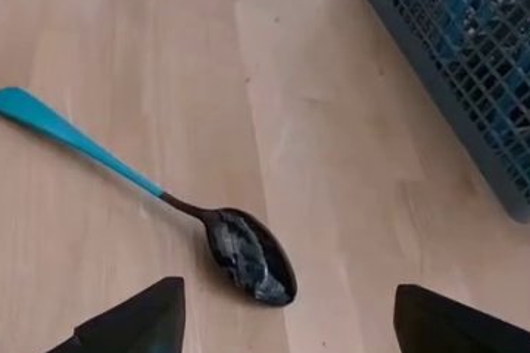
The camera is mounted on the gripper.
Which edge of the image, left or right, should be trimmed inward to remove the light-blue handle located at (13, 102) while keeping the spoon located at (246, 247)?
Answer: Left.
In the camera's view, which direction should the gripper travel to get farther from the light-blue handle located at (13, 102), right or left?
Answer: Right.
